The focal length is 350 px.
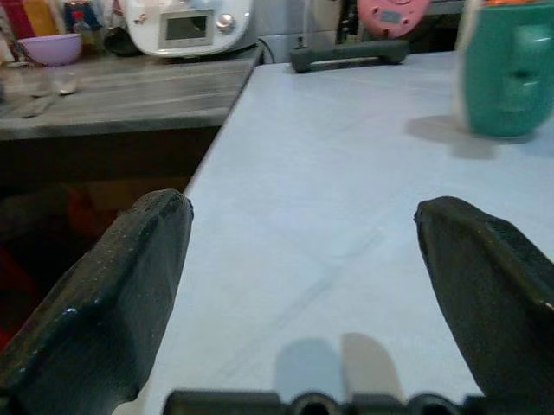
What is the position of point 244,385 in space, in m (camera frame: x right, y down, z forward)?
(-0.011, 0.064, 0.123)

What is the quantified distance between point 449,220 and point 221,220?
153 millimetres

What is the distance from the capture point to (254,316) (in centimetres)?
15.0

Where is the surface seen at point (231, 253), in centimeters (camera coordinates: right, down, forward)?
(-2.4, 2.7, 18.7)

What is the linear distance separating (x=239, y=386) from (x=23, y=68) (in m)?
1.10

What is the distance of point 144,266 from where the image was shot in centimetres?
6.8

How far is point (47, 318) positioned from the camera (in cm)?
5.5

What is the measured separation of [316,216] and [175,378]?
0.389ft

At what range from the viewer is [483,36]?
252 millimetres

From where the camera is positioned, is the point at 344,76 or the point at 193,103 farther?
the point at 344,76

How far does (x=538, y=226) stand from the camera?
0.615 feet

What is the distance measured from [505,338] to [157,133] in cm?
43.7

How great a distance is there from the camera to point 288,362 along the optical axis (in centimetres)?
13.0

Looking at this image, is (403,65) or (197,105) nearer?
(197,105)

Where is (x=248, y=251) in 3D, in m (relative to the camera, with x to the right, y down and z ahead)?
(-0.016, 0.026, 0.189)

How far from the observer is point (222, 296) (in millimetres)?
161

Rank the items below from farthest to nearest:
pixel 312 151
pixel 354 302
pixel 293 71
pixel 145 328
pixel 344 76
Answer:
1. pixel 293 71
2. pixel 344 76
3. pixel 312 151
4. pixel 354 302
5. pixel 145 328

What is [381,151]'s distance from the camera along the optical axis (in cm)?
28.8

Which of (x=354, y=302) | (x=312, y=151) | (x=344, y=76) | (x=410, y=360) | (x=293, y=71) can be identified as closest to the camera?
(x=410, y=360)

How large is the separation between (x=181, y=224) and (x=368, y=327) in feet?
0.30

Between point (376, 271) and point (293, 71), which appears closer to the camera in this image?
point (376, 271)

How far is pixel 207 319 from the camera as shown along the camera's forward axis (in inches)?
5.91

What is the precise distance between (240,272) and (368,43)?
550 millimetres
